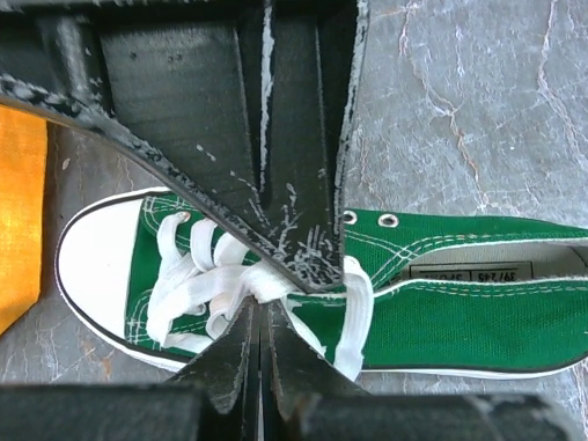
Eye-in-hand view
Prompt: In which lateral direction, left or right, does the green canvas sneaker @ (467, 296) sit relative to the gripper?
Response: Right

